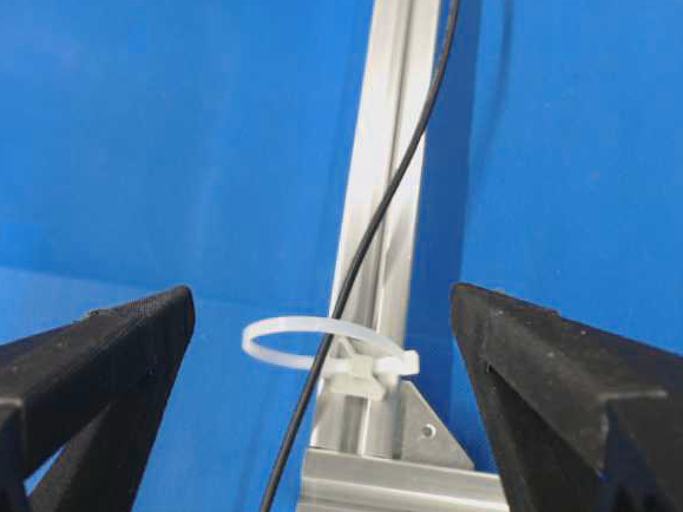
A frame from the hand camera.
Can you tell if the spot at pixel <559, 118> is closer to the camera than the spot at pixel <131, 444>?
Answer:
no
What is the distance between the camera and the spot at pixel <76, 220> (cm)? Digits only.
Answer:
33.9
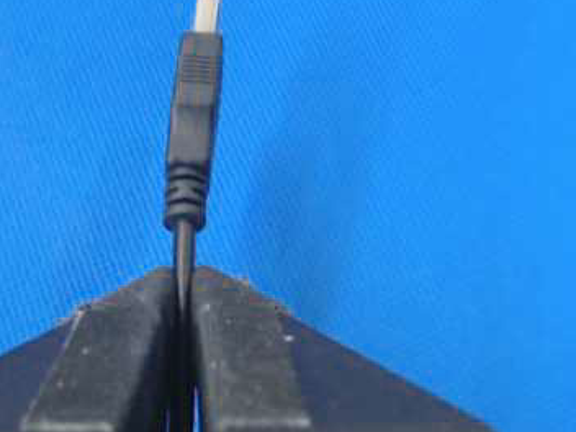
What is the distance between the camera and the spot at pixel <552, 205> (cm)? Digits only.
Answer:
21.7
